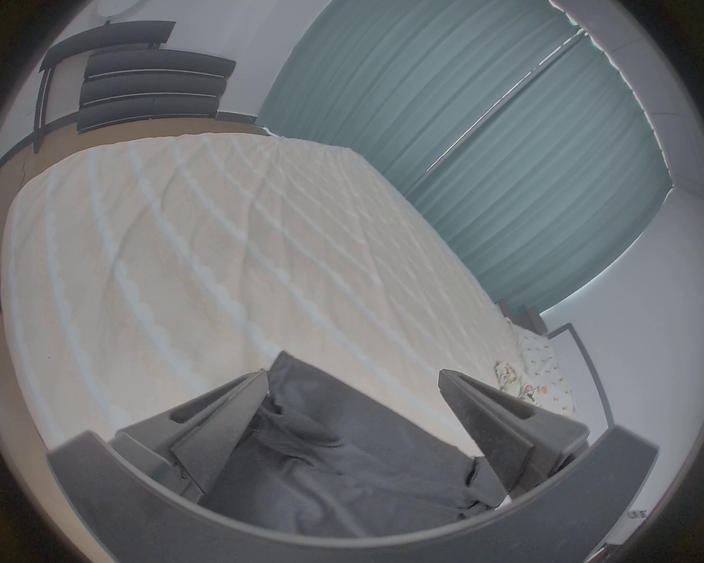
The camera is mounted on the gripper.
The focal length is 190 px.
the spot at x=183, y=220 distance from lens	19.7 cm
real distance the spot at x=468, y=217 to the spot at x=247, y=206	150.5 cm
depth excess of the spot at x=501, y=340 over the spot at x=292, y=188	39.6 cm
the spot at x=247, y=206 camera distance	28.2 cm
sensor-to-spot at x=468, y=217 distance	127.5 cm
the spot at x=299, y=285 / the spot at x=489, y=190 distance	153.6 cm
